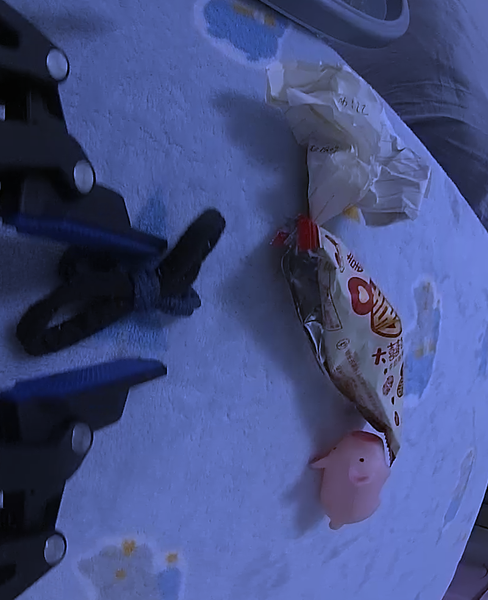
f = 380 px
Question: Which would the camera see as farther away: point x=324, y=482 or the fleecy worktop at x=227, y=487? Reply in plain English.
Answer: Point x=324, y=482, I'd say.

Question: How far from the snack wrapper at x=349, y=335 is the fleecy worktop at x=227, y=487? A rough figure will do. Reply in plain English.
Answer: It's about 8cm.

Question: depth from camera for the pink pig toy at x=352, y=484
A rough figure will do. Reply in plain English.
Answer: 15cm from the camera.

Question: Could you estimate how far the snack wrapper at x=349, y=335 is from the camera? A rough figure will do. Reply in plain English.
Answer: 15cm, roughly.

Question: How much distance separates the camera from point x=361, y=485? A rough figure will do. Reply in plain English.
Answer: 15cm from the camera.

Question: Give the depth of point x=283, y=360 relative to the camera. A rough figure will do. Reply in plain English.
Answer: It's 16cm away.

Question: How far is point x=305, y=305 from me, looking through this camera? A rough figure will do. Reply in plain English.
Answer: 15cm.

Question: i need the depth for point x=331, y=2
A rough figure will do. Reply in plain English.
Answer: That's 16cm.

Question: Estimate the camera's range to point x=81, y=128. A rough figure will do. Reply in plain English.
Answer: It's about 11cm away.

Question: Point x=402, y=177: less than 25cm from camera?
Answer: yes

